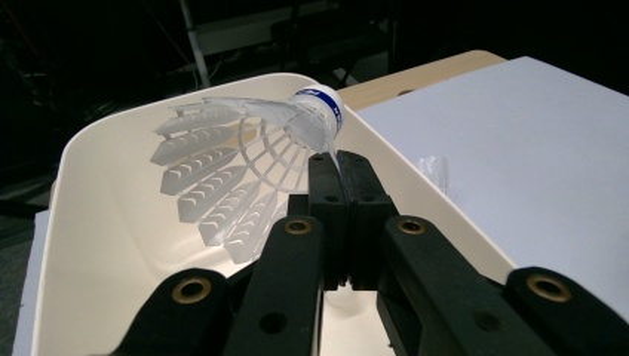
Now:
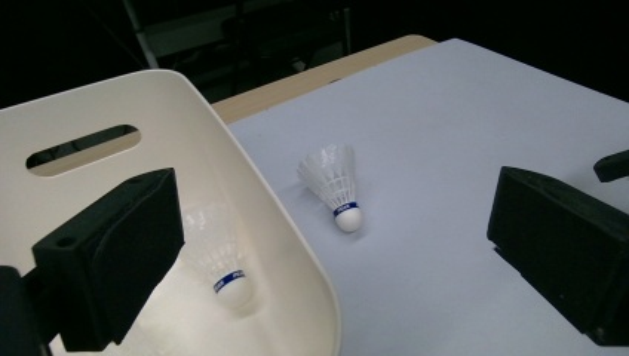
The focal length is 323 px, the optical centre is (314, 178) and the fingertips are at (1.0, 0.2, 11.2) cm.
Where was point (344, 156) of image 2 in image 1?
[442, 168]
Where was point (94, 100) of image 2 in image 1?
[236, 95]
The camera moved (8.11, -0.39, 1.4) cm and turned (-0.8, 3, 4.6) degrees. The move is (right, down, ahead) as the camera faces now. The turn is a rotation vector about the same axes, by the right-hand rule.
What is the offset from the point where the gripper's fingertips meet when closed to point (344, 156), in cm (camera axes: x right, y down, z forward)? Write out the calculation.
Same point in image 1: (442, 168)
Lens distortion: small
Without the rotation = (442, 168) rotated by (0.8, -3, -4.6) degrees = (422, 154)
Parallax in x = 422 − 344 = 78 px
Pixels from centre = 422 − 314 = 108 px
Depth = (focal length × move right − pixels from centre × move ahead) / parallax = (323 × 8.11 − 108 × 1.4) / 78 = (2619.53 − 151.2) / 78 = 2468.33 / 78 = 31.6 cm
Right of the camera = (x − centre x) × depth / focal length = (344 − 314) × 31.6 / 323 = 2.9 cm
Down from the camera = (y − centre y) × depth / focal length = (156 − 178) × 31.6 / 323 = -2.2 cm
Offset = (right, down, depth) − fingertips = (2.9, -2.2, 31.6) − (1.0, 0.2, 11.2) = (1.9, -2.4, 20.4) cm
Between the fingers? no
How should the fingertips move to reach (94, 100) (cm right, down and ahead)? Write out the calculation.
Same point in image 1: (236, 95)
Lens distortion: small
Without the rotation = (236, 95) rotated by (0.8, -3, -4.6) degrees = (211, 96)
Parallax in x = 211 − 94 = 117 px
Pixels from centre = 211 − 314 = -103 px
Depth = (focal length × move right − pixels from centre × move ahead) / parallax = (323 × 8.11 − (-103) × 1.4) / 117 = (2619.53 − (-144.2)) / 117 = 2763.73 / 117 = 23.6 cm
Right of the camera ≈ -16.3 cm
Down from the camera ≈ -5.8 cm
Offset = (right, down, depth) − fingertips = (-16.3, -5.8, 23.6) − (1.0, 0.2, 11.2) = (-17.3, -6.0, 12.4) cm
Between the fingers? no
